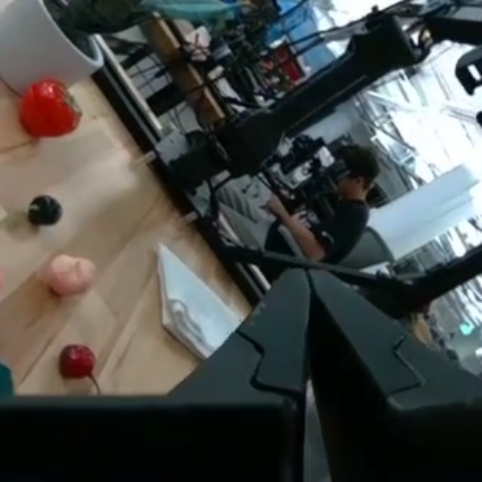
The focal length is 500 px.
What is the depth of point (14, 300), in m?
0.33
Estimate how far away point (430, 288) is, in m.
0.80
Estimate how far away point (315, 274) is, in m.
0.10
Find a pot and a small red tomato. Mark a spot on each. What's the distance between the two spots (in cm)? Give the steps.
Pot: at (30, 51), depth: about 46.8 cm
Small red tomato: at (51, 112), depth: about 45.7 cm
Gap in the image plane: about 6.5 cm
Depth gap = 46.8 - 45.7 = 1.1 cm
Total distance = sqrt(gap in the image plane^2 + depth gap^2) = sqrt(6.5^2 + 1.1^2) = 6.6 cm
